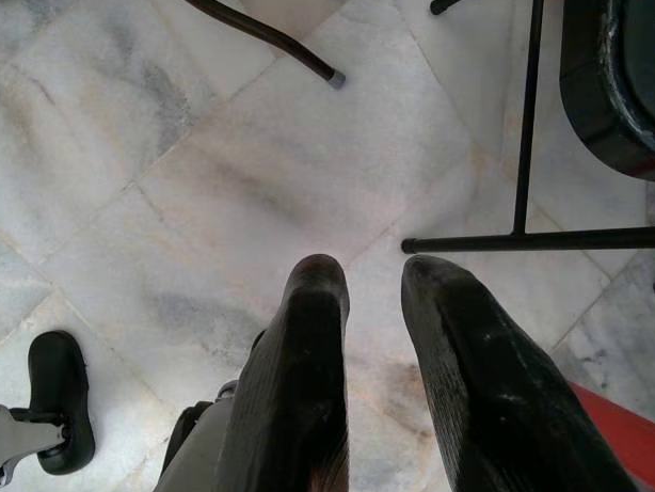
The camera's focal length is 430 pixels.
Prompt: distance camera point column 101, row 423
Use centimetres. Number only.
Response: 63.1

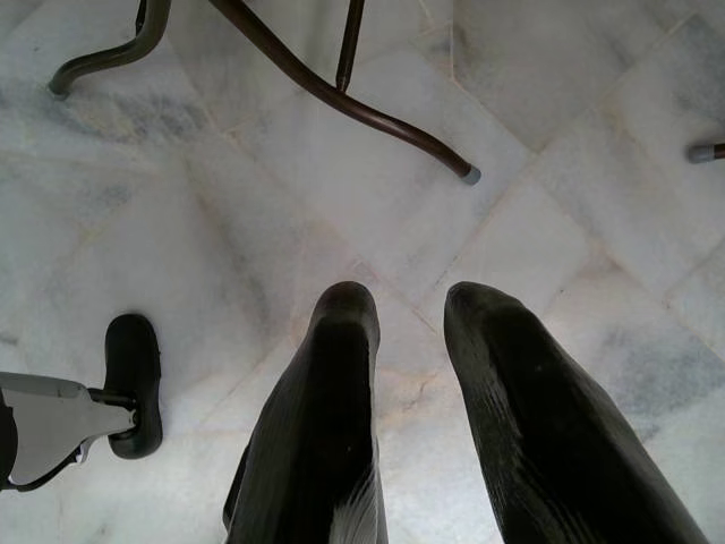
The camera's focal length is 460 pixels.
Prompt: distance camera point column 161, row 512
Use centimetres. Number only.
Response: 63.9

